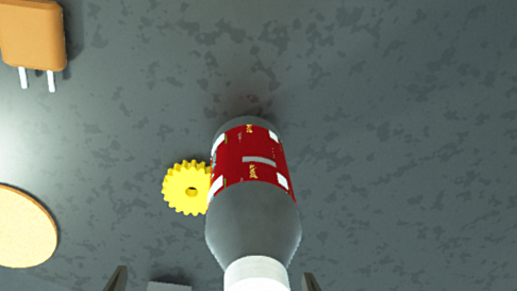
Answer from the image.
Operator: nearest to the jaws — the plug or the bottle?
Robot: The bottle
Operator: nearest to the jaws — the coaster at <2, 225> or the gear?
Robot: The gear
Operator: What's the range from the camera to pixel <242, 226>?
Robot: Around 182 mm
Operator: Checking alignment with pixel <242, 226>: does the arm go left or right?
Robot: Right
